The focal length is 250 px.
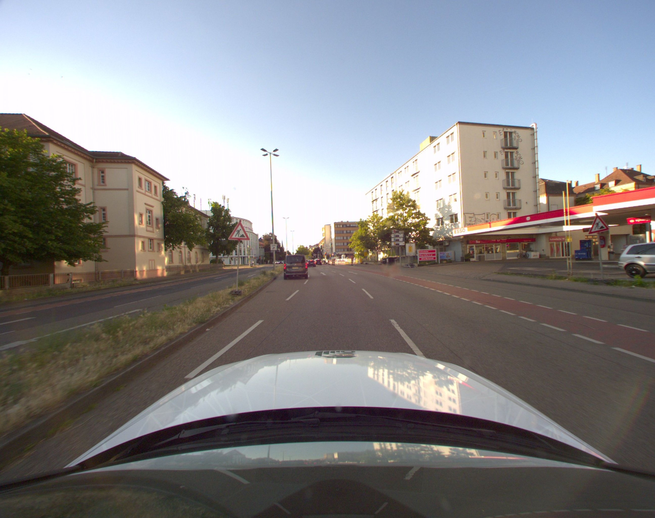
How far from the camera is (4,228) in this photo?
501 inches

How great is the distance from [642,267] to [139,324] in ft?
59.4

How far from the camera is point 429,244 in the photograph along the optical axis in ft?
114

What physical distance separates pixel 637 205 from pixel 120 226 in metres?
41.7

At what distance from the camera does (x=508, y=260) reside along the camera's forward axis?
32.1 m

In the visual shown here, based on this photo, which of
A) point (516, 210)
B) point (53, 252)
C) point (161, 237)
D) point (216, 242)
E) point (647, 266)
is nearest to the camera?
point (647, 266)

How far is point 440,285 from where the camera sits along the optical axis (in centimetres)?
1260

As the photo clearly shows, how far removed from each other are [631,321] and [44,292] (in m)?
26.1

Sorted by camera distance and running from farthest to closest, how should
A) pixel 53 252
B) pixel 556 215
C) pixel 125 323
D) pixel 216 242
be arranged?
pixel 216 242 → pixel 556 215 → pixel 53 252 → pixel 125 323

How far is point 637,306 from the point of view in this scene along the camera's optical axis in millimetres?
6755

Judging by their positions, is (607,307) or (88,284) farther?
(88,284)

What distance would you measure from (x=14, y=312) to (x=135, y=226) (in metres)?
19.9

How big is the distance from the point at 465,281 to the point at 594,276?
553 centimetres

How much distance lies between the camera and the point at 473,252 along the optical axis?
1365 inches

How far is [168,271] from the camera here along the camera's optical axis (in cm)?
3282

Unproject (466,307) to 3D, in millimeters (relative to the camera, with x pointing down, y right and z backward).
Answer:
(1430, 3913, -7150)

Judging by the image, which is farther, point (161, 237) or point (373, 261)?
point (373, 261)

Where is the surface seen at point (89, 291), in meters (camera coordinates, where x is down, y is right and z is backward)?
(2.33, -16.72, -16.86)

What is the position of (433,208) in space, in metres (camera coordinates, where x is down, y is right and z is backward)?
(-7.54, 15.92, -38.41)

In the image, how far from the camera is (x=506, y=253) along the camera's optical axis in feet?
110

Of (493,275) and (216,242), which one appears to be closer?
(493,275)

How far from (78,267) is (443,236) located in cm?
4306

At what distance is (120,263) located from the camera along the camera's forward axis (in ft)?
85.1
